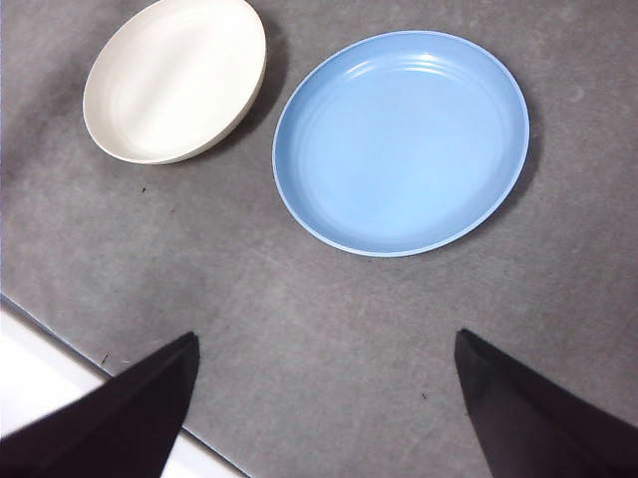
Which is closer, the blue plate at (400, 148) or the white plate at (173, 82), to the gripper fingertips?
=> The blue plate
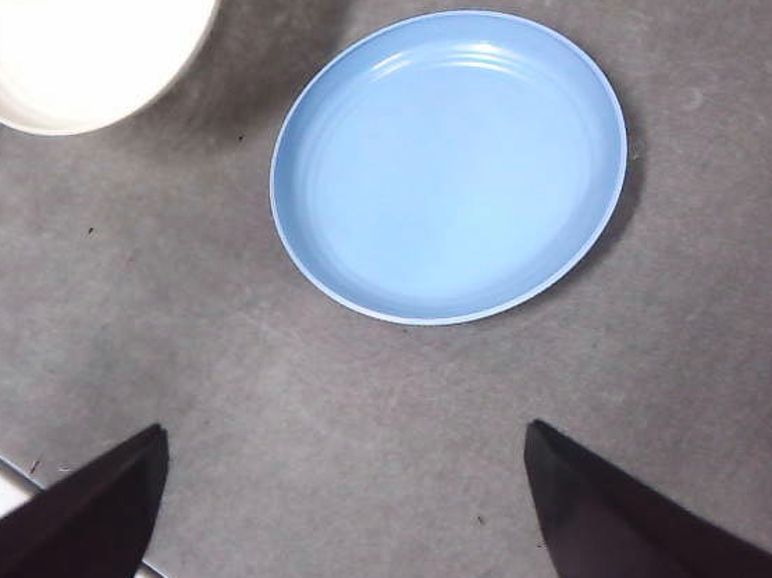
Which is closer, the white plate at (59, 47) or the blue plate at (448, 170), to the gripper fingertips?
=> The blue plate
